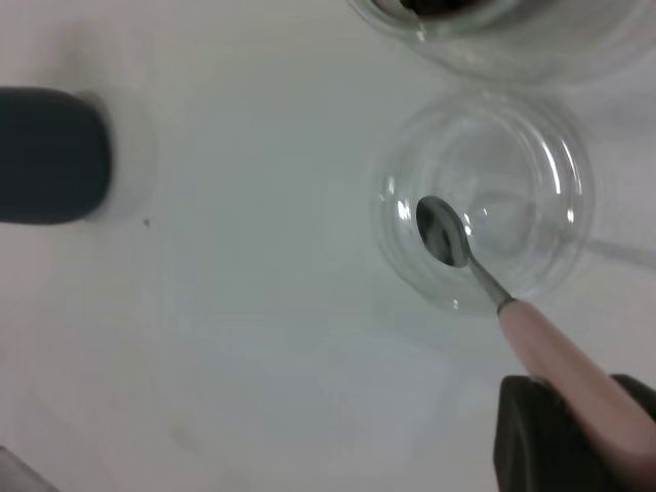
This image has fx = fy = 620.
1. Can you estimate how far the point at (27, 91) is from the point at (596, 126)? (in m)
That's roughly 0.353 m.
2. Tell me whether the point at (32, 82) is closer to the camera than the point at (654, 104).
nope
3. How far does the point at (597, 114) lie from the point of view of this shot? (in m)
Roughly 0.224 m.
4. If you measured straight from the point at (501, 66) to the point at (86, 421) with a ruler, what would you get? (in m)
That's roughly 0.415 m.
